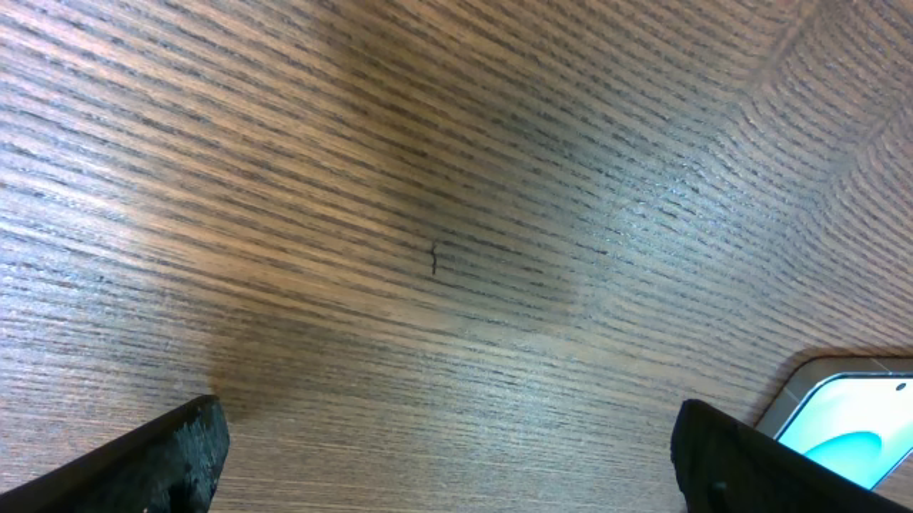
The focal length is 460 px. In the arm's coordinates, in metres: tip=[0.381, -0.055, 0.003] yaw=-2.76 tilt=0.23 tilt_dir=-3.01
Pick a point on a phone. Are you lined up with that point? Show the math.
Phone: at (838, 418)
Spot straight below the gripper: (439, 372)
Gap right in the picture ≈ 0.126 m
Gap up in the picture ≈ -0.039 m
Picture right, in the arm's axes = (cos(yaw), sin(yaw)) = (cos(-2.76), sin(-2.76)) = (-0.928, -0.372)
Picture up, in the arm's axes = (-sin(yaw), cos(yaw)) = (0.372, -0.928)
Move = gap right × picture right + gap up × picture up = 0.126 × (-0.928, -0.372) + (-0.039) × (0.372, -0.928) = (-0.131, -0.011) m
Goal = tip + move = (0.381, -0.055) + (-0.131, -0.011) = (0.250, -0.066) m
Distance to move = √((-0.131)² + (-0.011)²) = 0.131 m
Lined up (within 0.02 m)? 0.131 ≥ 0.02, so no
